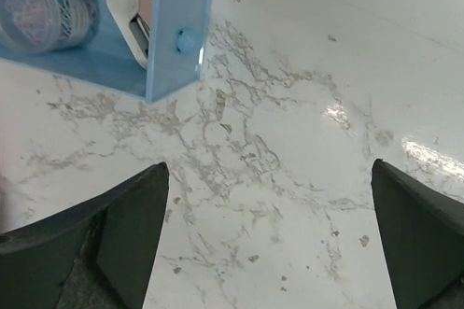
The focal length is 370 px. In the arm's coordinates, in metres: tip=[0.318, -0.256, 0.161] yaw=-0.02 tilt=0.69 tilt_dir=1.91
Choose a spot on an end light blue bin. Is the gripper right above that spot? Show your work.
End light blue bin: at (170, 63)
Spot straight below the gripper: (323, 104)
Gap right in the picture ≈ -0.096 m
Gap up in the picture ≈ 0.035 m
Picture right, in the arm's axes = (cos(yaw), sin(yaw)) = (cos(-0.02), sin(-0.02)) = (1.000, -0.020)
Picture up, in the arm's axes = (-sin(yaw), cos(yaw)) = (0.020, 1.000)
Move = gap right × picture right + gap up × picture up = -0.096 × (1.000, -0.020) + 0.035 × (0.020, 1.000) = (-0.095, 0.037) m
Goal = tip + move = (0.318, -0.256) + (-0.095, 0.037) = (0.223, -0.219) m
Distance to move = √((-0.095)² + 0.037²) = 0.102 m
Lined up (within 0.02 m)? 0.102 ≥ 0.02, so no
